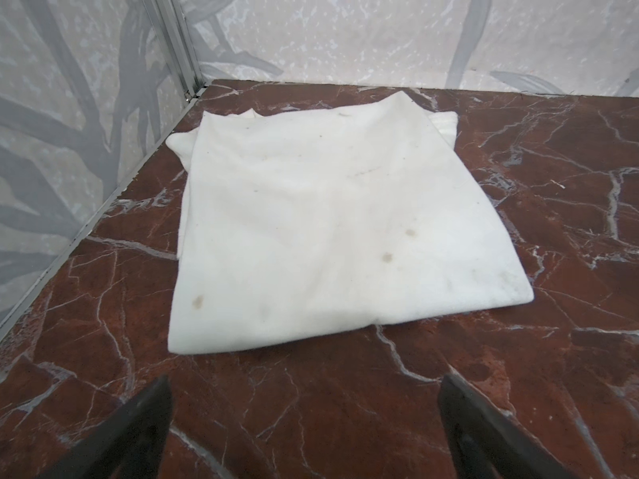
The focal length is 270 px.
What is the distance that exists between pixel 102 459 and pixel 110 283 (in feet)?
0.557

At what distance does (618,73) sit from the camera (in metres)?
0.350

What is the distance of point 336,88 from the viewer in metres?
0.360

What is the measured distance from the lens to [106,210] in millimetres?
236

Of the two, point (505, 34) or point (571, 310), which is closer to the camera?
point (571, 310)

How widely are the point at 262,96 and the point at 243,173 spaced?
0.179 metres

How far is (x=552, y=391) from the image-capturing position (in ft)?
0.507

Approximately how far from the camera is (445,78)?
0.380 meters

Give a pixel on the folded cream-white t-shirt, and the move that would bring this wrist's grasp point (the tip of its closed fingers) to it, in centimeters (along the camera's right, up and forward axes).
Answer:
[338, 232], offset (1.8, 5.5, 9.5)

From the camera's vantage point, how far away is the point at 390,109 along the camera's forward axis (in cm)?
29.0

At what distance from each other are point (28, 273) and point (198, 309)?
0.732 ft

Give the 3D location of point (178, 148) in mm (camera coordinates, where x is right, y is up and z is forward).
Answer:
(-137, 83, 254)

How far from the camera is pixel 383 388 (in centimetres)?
15.5

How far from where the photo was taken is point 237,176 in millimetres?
218

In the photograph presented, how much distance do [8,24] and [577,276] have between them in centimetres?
47.8

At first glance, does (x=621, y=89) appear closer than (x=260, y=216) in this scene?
No

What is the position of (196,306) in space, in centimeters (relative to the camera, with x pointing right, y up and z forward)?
(-7.4, -3.7, 15.7)

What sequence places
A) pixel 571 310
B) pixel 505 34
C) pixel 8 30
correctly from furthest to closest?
pixel 505 34 → pixel 8 30 → pixel 571 310
